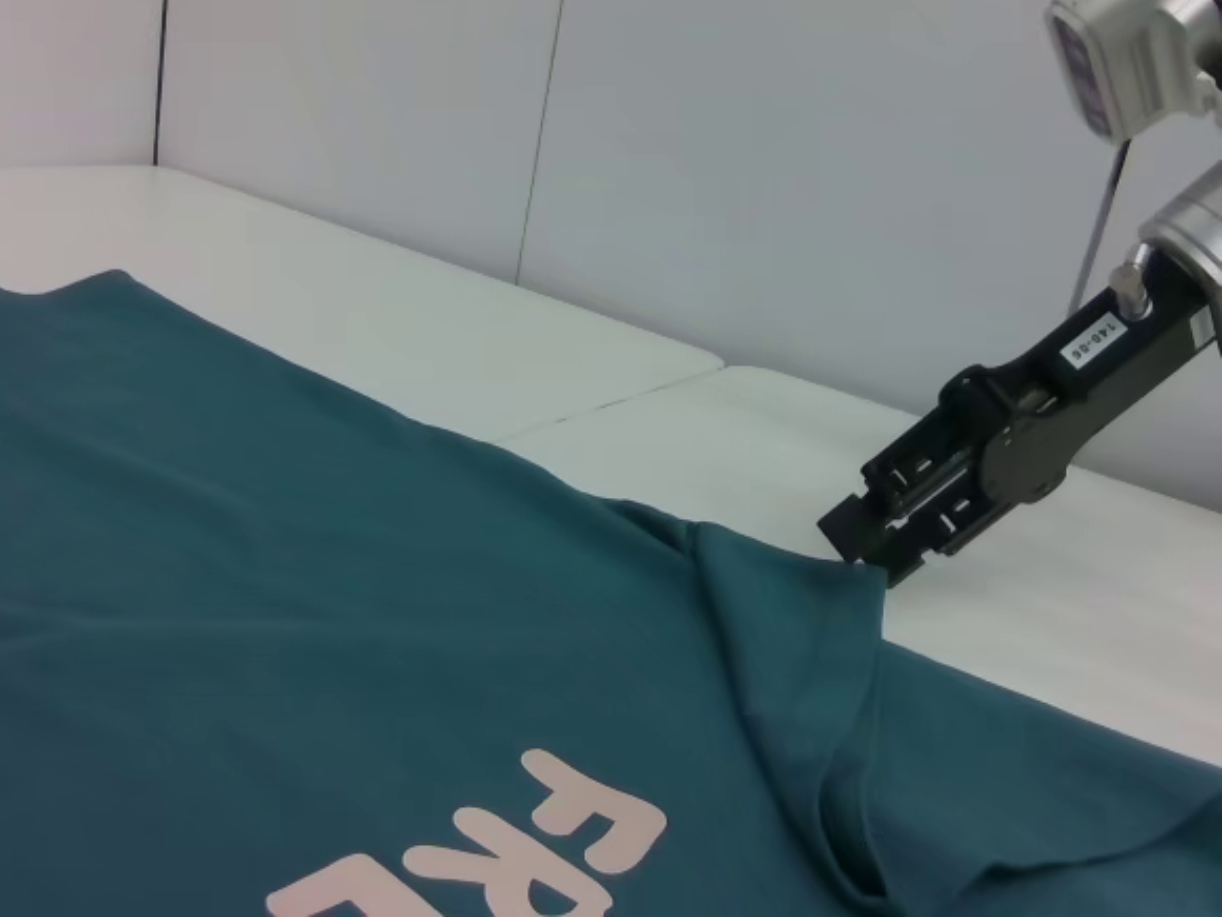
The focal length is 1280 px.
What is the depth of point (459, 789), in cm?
34.0
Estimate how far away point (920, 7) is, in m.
0.765
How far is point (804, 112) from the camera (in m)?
0.815
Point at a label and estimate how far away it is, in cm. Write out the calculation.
Position in the image: (1107, 329)
Edges: (1069, 360), (1120, 320)
Span in the image = sqrt((1120 - 1069)^2 + (360 - 320)^2) = 65 px
Physical span ≈ 2.5 cm
Distance from the camera = focal length * physical span / span in the image = 1280 * 2.5 / 65 = 49.2 cm
